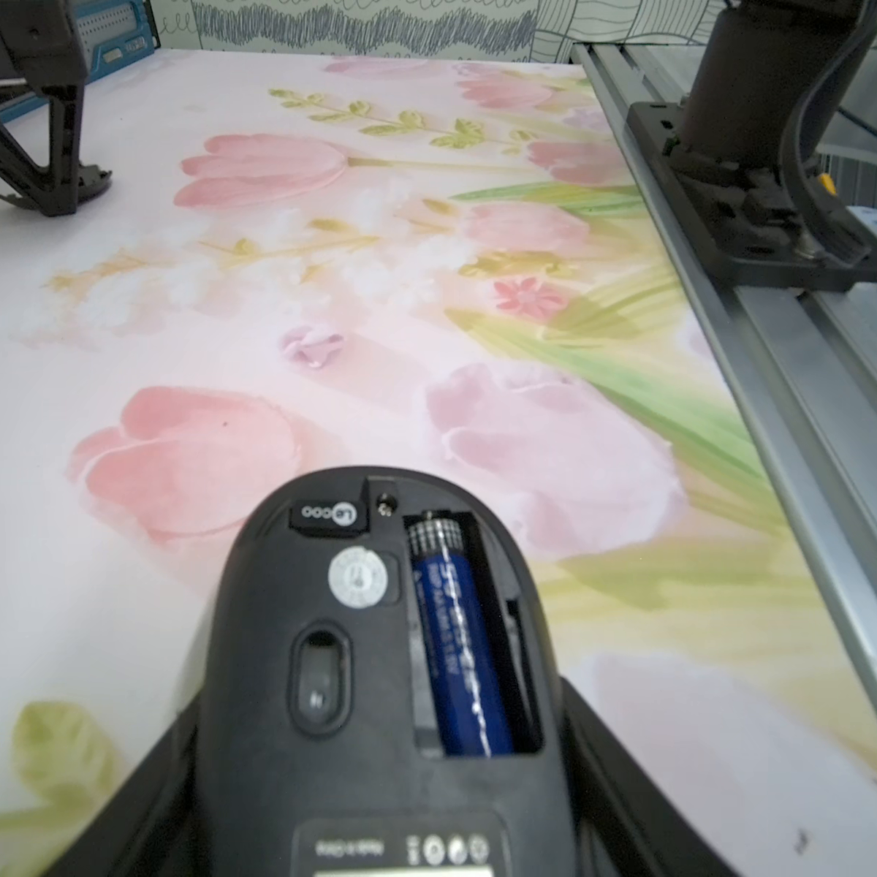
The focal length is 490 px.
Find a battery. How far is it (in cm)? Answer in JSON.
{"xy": [457, 645], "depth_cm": 7.5}
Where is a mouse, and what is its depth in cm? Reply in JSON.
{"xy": [301, 609], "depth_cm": 7.5}
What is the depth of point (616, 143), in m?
0.311
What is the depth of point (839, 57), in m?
0.191
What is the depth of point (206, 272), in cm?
20.8
